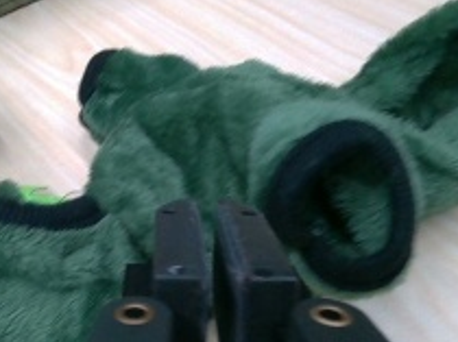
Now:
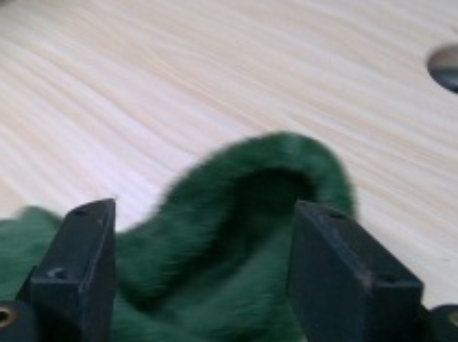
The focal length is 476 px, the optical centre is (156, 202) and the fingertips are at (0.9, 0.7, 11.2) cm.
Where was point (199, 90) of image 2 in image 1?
[360, 13]
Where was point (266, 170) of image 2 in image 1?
out of view
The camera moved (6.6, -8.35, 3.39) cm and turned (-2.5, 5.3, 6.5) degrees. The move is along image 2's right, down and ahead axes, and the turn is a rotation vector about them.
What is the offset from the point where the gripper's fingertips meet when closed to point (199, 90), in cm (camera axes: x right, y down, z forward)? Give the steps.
In image 1: (360, 13)
Lens distortion: small
With the camera's turn undone = (360, 13) rotated by (2.5, -5.3, -6.5) degrees = (290, -24)
Shift in y = -24 - 90 = -114 px
Pixels from centre = -24 - 202 = -226 px
Depth = (focal length · move down - pixels from centre · move ahead) / shift = (476 · (-8.35) - (-226) · 3.39) / (-114) = (-3974.6 - (-766.14)) / (-114) = -3208.46 / (-114) = 28.1 cm
Right of the camera = (x - centre x) · depth / focal length = (199 - 156) · 28.1 / 476 = 2.5 cm
Down from the camera = (y - centre y) · depth / focal length = (90 - 202) · 28.1 / 476 = -6.6 cm
Offset = (right, down, depth) - fingertips = (2.5, -6.6, 28.1) - (0.9, 0.7, 11.2) = (1.6, -7.3, 16.9) cm
Between the fingers? no
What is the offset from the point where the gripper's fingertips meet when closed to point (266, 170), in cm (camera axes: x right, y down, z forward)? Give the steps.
In image 1: out of view, so can't triangulate
Depth ≈ 16.5 cm
Right of the camera = (x - centre x) · depth / focal length = (266 - 156) · 16.5 / 476 = 3.8 cm
Down from the camera = (y - centre y) · depth / focal length = (170 - 202) · 16.5 / 476 = -1.1 cm
Offset = (right, down, depth) - fingertips = (3.8, -1.1, 16.5) - (0.9, 0.7, 11.2) = (2.9, -1.8, 5.3) cm
Between the fingers? no
